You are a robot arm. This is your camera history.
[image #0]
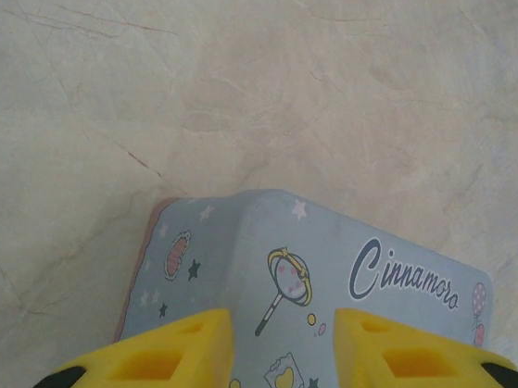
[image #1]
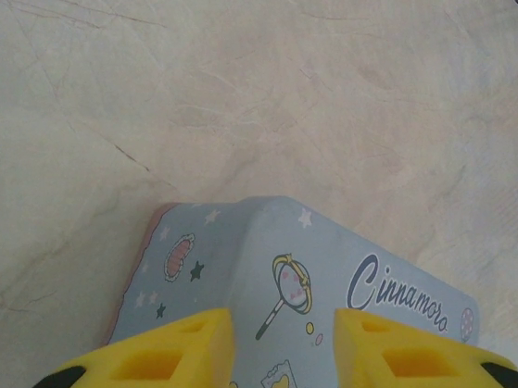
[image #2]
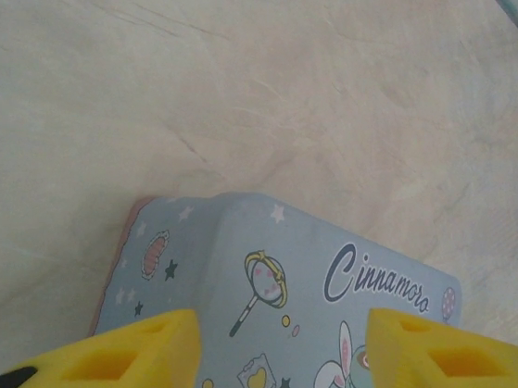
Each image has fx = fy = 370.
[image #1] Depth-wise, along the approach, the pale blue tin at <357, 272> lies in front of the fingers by 4 centimeters.
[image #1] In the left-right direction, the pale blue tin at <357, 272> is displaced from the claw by 3 centimeters right.
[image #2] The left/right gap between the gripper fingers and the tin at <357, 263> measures 3 centimeters right.
